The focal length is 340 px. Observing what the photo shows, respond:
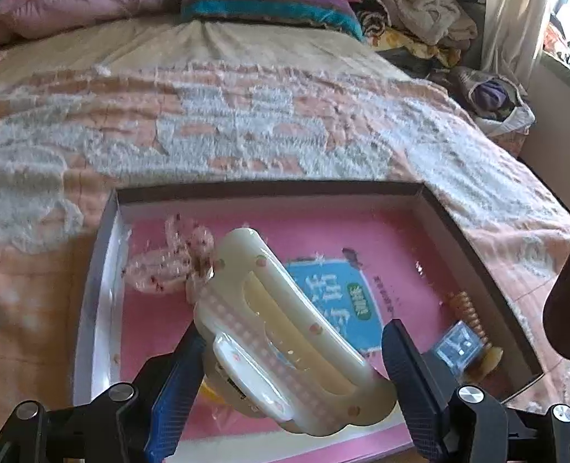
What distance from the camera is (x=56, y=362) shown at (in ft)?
0.587

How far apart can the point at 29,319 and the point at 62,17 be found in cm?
106.6

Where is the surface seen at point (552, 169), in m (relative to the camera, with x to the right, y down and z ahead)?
(1.354, -0.333, 1.324)

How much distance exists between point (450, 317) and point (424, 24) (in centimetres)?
160.6

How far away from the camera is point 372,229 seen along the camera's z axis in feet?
1.047

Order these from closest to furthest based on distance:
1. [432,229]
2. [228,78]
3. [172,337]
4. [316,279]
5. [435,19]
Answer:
[172,337]
[316,279]
[432,229]
[228,78]
[435,19]

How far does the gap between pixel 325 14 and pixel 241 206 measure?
99.0cm

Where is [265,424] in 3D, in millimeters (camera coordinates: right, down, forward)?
(-13, 115, 181)

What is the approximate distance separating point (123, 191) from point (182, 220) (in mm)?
58

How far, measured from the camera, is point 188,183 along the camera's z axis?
28.0cm

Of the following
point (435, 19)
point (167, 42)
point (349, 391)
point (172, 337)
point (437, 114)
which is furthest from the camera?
point (435, 19)

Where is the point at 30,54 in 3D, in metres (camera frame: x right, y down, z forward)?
(-0.708, -0.499, 0.652)

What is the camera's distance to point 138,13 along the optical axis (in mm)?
912

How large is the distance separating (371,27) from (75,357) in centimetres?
162.4

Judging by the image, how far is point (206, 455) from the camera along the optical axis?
161 mm

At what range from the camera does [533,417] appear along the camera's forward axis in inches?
2.35

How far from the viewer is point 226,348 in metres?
0.090

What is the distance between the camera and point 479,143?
54.7 centimetres

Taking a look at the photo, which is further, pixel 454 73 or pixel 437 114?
pixel 454 73

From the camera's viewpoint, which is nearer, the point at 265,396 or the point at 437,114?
the point at 265,396

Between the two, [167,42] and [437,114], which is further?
[167,42]

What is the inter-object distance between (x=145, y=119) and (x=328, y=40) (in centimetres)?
71.9

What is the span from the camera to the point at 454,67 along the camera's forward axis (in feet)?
4.791
